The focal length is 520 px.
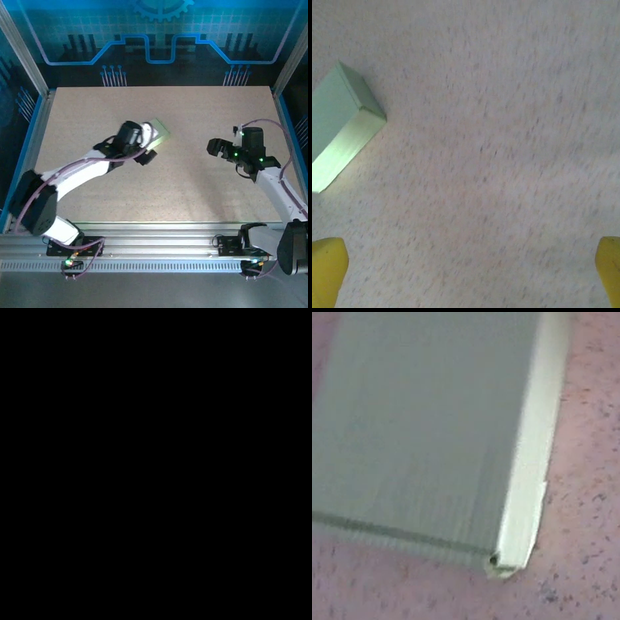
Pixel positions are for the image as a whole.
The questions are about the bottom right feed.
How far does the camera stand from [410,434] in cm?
21.7

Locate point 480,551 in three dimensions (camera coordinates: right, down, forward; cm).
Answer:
(0.5, 3.1, 19.7)

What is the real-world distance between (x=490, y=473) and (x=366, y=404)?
0.220 feet

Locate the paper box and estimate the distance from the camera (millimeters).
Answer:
[436, 391], 218 millimeters

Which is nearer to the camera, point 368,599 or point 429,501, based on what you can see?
point 429,501

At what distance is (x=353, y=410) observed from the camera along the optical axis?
0.758 feet

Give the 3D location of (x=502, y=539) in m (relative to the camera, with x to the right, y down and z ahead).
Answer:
(0.014, 0.027, 0.195)

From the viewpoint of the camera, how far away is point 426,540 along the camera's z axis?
20.5 centimetres

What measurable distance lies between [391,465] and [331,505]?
32 mm

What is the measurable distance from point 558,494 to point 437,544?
62 mm

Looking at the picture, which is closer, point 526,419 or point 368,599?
point 526,419

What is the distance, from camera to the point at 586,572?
222mm

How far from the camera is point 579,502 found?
0.228m

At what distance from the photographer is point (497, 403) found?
0.676ft

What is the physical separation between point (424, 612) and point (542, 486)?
0.079 metres

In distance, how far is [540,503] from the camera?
0.759 feet

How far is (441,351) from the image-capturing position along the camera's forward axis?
22.0 cm
